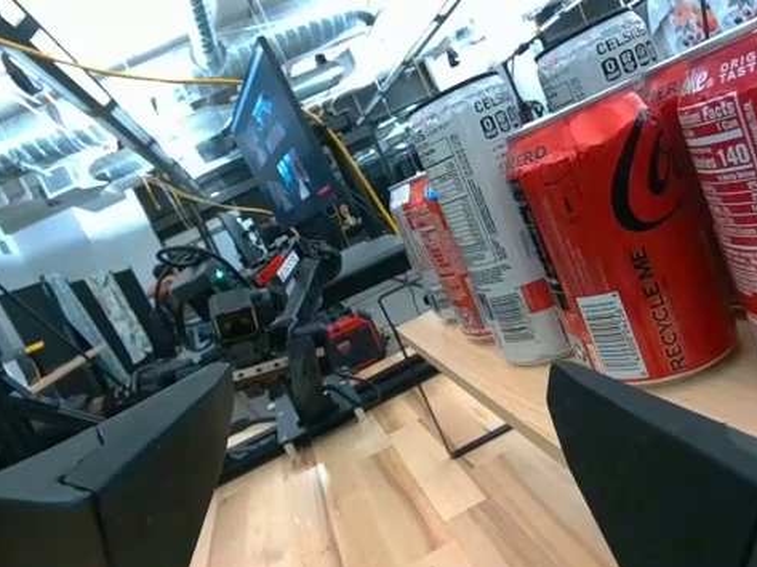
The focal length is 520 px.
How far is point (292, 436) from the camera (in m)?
0.707
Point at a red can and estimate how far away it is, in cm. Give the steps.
Location: (596, 173)
Endpoints: (572, 108), (674, 377)
Size in pixels = √((674 − 572)² + (377 − 108)²) = 288 px
Physical size ≈ 11.6 cm
Depth = focal length × physical size ÷ size in pixels = 520 × 11.6 ÷ 288 = 20.9 cm
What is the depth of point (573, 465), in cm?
9.7
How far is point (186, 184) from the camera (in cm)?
456.3
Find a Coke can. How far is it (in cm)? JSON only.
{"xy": [460, 125], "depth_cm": 24.9}
